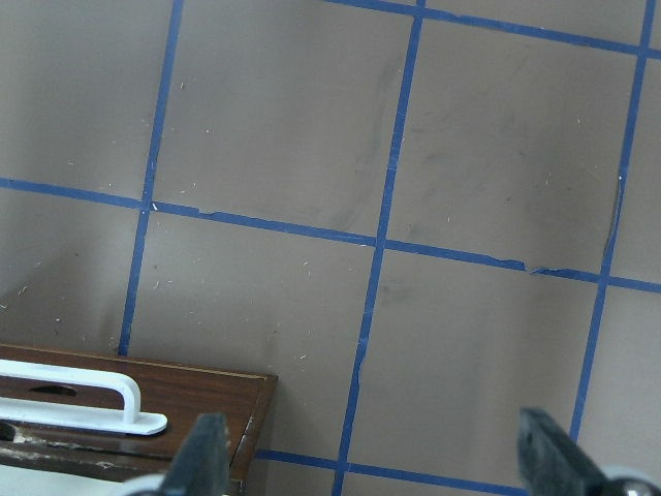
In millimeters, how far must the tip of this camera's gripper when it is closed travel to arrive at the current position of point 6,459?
251

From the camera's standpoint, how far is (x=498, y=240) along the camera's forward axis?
0.50m

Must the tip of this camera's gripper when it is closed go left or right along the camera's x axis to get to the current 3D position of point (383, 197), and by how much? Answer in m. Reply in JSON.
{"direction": "right", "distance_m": 0.042}

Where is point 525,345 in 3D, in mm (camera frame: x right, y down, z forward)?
(204, 101, 506)

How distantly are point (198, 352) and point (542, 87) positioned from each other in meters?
0.45

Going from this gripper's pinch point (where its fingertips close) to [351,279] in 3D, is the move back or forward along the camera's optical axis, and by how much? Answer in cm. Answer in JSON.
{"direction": "forward", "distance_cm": 33.9}

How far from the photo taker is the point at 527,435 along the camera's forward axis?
13.8 cm

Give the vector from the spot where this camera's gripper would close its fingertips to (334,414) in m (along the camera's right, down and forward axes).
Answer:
(-0.010, 0.117, 0.345)

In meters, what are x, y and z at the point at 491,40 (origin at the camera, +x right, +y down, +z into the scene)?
(0.163, -0.214, 0.491)

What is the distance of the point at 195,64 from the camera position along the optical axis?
1.599 feet

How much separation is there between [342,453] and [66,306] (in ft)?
1.07

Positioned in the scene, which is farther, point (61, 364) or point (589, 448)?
point (589, 448)

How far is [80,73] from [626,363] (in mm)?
644

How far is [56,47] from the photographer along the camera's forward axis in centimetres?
48.4

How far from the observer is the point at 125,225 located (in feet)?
1.62

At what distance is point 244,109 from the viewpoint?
1.609 feet

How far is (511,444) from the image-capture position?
51.0 centimetres

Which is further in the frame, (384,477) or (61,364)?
(384,477)

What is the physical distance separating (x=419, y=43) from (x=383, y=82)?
53mm

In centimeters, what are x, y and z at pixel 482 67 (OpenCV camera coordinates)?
(15.5, -18.7, 49.2)

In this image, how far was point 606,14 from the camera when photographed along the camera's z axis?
491mm

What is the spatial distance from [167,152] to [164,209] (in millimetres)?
58

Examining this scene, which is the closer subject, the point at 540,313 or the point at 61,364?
the point at 61,364

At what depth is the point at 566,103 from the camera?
0.49 m

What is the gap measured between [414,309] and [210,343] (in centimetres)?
21.7
